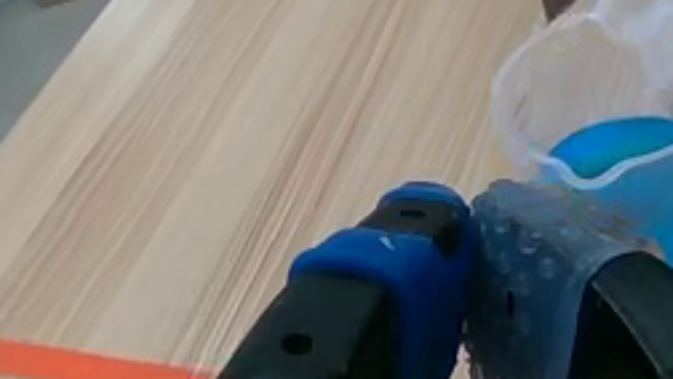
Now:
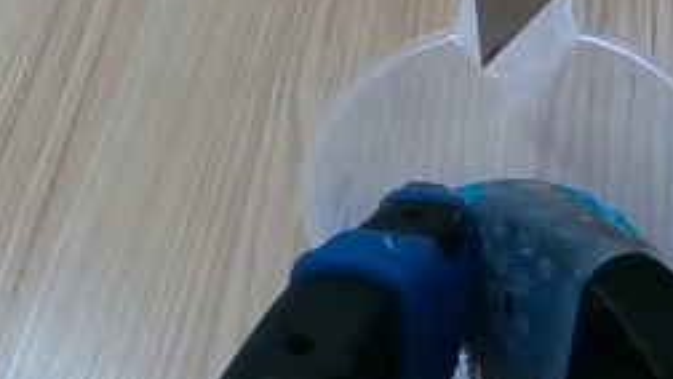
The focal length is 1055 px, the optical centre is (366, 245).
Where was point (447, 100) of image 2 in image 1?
[586, 56]
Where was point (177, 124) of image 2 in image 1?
[430, 102]
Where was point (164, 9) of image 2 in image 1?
[427, 33]
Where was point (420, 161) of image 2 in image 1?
[569, 95]
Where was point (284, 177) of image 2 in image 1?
[497, 132]
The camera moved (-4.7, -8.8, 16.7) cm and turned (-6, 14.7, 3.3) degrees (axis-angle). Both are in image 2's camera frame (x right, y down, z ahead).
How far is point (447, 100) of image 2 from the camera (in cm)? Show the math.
Same point in image 1: (586, 56)
Lens distortion: small
Corrected for the turn = (586, 56) rotated by (6, -14.7, -3.3) degrees = (300, -61)
Disparity in y = -61 - 100 = -161 px
Pixels from centre = -61 - 245 = -306 px
Depth = (focal length × move down - pixels from centre × move ahead) / disparity = (1055 × (-8.8) - (-306) × 16.7) / (-161) = (-9284 - (-5110.2)) / (-161) = -4173.8 / (-161) = 25.9 cm
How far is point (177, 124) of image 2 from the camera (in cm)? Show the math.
Same point in image 1: (430, 102)
Lens distortion: small
Corrected for the turn = (430, 102) rotated by (6, -14.7, -3.3) degrees = (143, -13)
Disparity in y = -13 - 124 = -137 px
Pixels from centre = -13 - 245 = -258 px
Depth = (focal length × move down - pixels from centre × move ahead) / disparity = (1055 × (-8.8) - (-258) × 16.7) / (-137) = (-9284 - (-4308.6)) / (-137) = -4975.4 / (-137) = 36.3 cm
